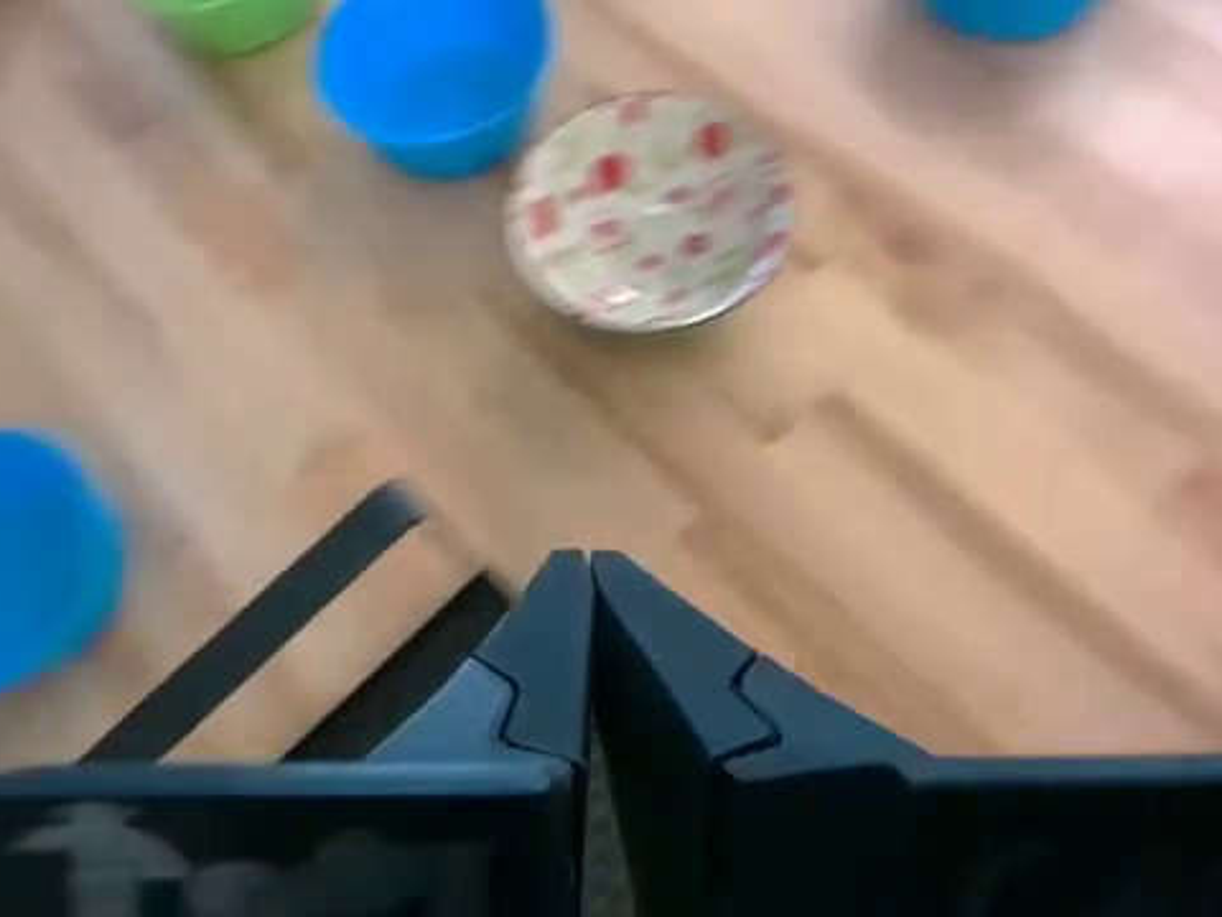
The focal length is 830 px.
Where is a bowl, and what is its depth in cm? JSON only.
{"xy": [650, 187], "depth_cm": 39.9}
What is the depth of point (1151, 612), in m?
0.33
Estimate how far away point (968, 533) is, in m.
0.35
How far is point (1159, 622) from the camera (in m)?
0.33
